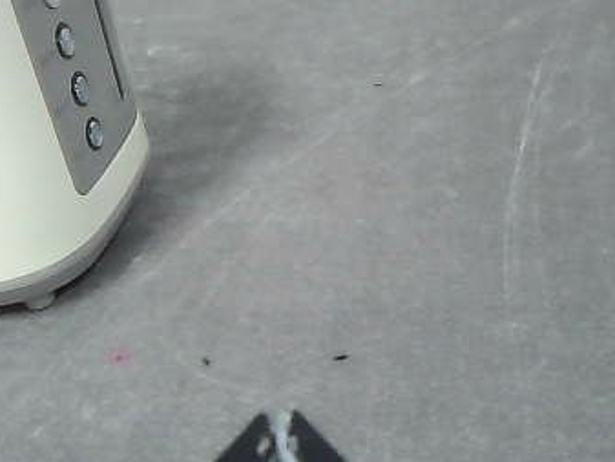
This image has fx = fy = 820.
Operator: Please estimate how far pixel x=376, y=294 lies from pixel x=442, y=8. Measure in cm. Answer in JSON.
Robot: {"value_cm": 32.7}
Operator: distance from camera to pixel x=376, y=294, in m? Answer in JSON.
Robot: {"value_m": 0.341}
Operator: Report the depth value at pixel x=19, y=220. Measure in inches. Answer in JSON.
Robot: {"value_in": 12.9}
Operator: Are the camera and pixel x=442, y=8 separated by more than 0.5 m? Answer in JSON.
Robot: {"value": true}
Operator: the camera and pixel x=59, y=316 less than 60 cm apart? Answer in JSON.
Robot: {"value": true}
